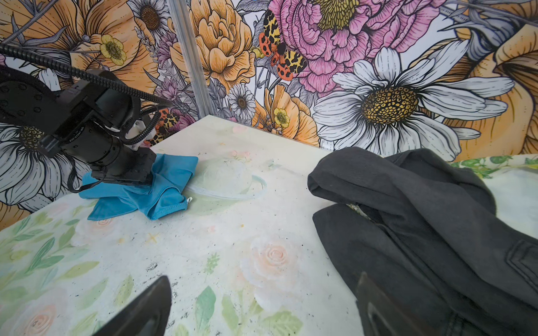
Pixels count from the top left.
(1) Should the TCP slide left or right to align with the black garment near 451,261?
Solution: Right.
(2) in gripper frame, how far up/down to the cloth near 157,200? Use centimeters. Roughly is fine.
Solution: Down 13 cm.
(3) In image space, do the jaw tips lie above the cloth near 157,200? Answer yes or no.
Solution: No.
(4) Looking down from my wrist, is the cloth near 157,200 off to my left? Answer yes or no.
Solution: Yes.
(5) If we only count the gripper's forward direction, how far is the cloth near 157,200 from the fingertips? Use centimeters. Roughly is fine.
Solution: About 27 cm.
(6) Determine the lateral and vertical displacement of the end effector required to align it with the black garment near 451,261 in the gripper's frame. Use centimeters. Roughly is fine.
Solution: Right 20 cm / down 8 cm.
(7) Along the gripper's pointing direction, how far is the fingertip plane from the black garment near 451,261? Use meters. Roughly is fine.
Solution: About 0.08 m.
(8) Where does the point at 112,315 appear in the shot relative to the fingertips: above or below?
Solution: Below.
